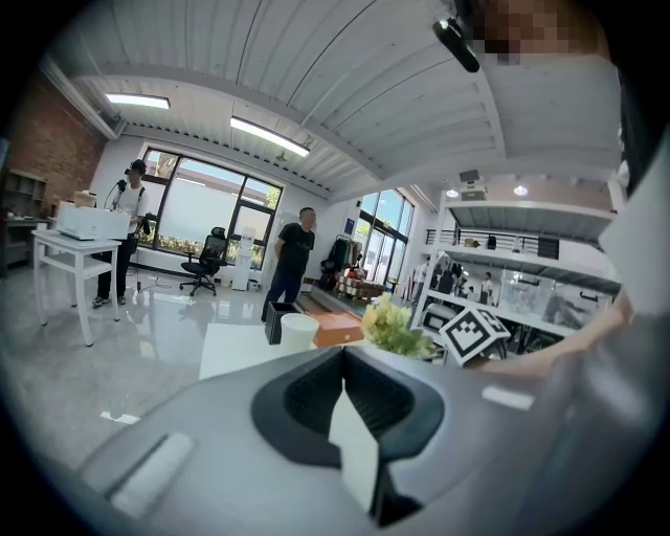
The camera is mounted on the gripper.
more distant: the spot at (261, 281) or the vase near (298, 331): spot at (261, 281)
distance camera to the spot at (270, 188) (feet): 11.4
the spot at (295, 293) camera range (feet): 6.5
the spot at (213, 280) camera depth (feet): 8.9
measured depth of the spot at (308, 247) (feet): 6.1
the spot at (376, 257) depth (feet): 18.3
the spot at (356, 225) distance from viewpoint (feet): 15.6
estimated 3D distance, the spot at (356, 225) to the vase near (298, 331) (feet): 15.7
